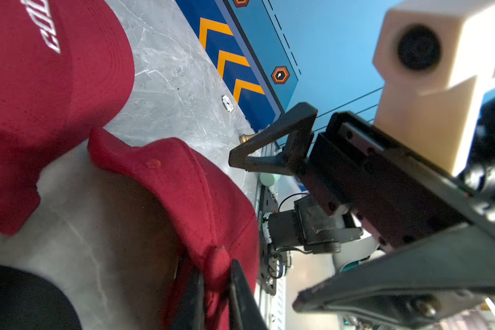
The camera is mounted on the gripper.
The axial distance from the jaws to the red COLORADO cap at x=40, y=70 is 6.2 cm.
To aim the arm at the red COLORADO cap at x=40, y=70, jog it 10.4 cm to the left and 8.0 cm up.
